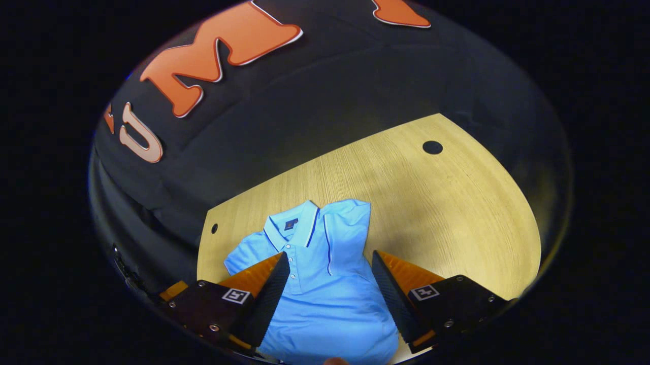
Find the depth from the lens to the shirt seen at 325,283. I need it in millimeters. I'd say 253 mm.
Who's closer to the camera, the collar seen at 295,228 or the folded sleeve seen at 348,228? Pretty sure it's the folded sleeve.
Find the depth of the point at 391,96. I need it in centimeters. Depth: 33.0 cm.
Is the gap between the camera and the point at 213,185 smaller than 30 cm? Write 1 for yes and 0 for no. 0
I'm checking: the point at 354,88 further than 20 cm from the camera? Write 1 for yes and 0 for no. 1
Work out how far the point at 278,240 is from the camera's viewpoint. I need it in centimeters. It's roughly 35.4 cm from the lens.
